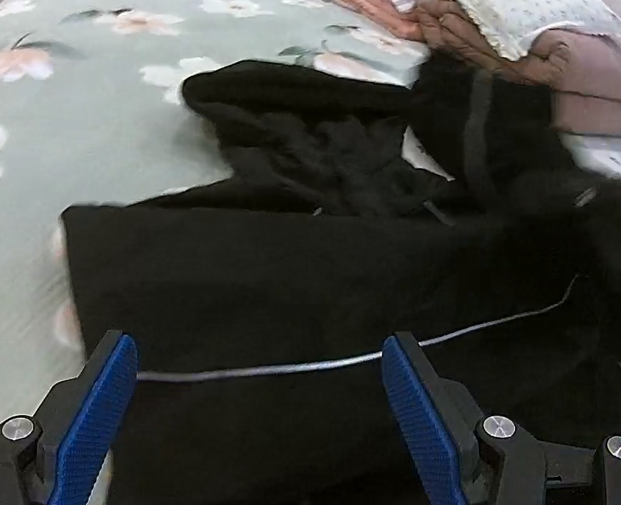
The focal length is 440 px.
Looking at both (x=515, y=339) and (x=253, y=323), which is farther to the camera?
(x=515, y=339)

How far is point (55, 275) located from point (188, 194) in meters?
0.122

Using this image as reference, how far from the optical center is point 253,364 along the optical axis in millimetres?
239

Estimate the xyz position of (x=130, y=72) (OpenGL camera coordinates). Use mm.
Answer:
(-262, 263, -577)

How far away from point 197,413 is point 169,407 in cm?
1.4

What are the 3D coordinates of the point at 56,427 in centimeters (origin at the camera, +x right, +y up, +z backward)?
(-4.7, -3.4, -7.0)

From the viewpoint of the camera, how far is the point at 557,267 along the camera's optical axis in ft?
1.157

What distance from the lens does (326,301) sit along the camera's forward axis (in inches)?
11.33

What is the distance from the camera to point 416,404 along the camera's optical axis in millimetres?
91

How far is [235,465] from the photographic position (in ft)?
0.620

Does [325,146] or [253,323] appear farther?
[325,146]

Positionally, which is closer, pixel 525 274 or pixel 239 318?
pixel 239 318

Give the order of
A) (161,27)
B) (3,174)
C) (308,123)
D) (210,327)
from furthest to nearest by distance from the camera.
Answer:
(161,27)
(308,123)
(3,174)
(210,327)

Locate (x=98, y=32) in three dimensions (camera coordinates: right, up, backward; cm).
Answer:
(-39.5, 41.4, -69.7)

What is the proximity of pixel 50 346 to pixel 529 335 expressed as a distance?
1.128 feet

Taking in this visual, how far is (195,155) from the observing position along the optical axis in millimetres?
451

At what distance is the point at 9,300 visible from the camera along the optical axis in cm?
26.1

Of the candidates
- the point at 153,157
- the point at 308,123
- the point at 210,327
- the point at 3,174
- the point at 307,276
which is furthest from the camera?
the point at 308,123

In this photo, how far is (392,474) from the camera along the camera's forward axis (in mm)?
217

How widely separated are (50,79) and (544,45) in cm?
94.1

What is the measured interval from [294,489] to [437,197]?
12.66 inches

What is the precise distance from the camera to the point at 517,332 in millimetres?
314

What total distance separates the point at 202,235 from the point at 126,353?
201mm
